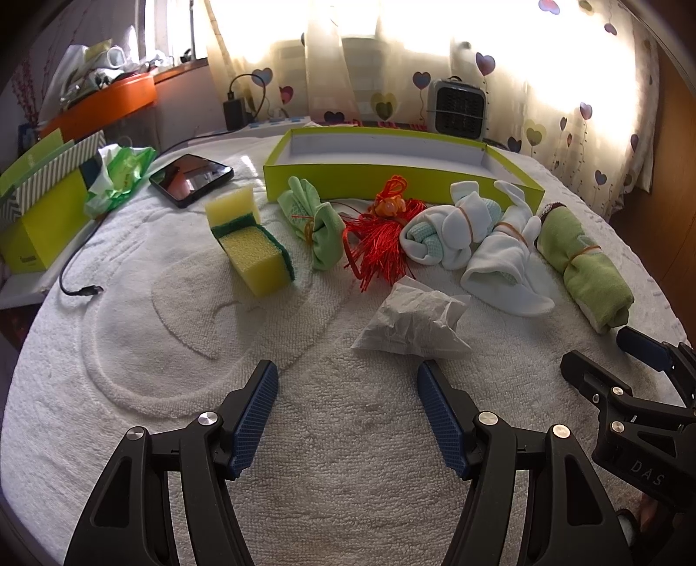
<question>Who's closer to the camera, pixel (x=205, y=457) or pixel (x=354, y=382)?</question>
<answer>pixel (x=205, y=457)</answer>
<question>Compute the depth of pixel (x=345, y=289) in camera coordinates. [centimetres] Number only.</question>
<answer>15.7</answer>
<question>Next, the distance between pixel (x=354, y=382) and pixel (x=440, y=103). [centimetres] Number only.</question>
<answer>50.4</answer>
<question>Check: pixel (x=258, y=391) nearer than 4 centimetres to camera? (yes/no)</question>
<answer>No</answer>
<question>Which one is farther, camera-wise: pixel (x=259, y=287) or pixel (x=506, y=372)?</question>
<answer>pixel (x=259, y=287)</answer>
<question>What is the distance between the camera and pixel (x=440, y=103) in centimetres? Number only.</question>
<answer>38.1</answer>
